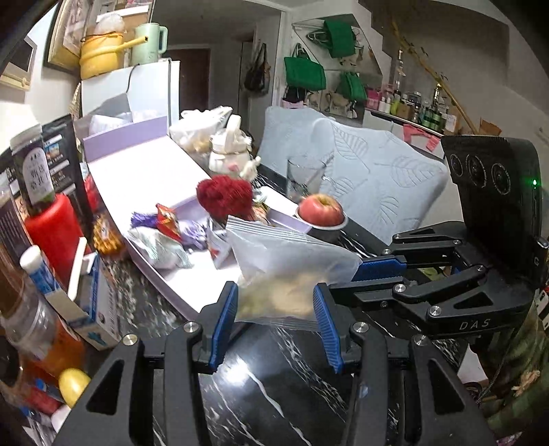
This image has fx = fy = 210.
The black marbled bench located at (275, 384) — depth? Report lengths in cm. 18.9 centimetres
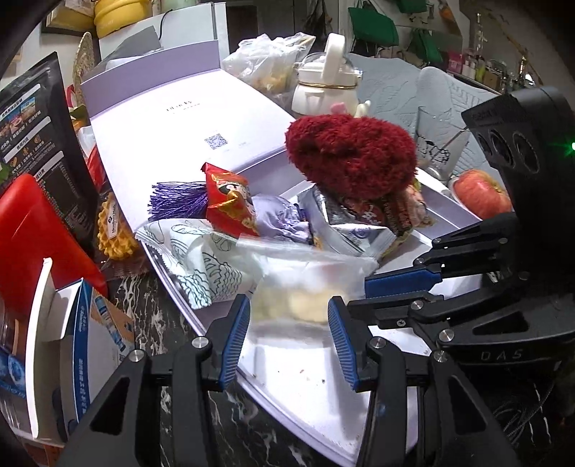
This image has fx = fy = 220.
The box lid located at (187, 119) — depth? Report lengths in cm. 20.3 centimetres
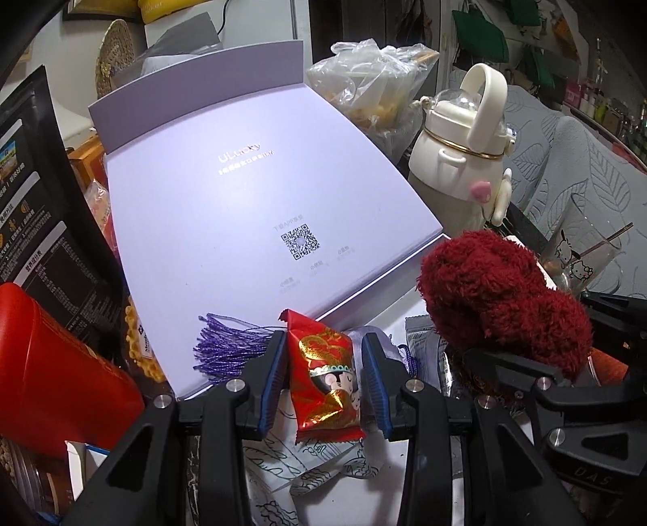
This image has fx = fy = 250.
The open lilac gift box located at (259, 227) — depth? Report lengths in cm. 15.1 centimetres
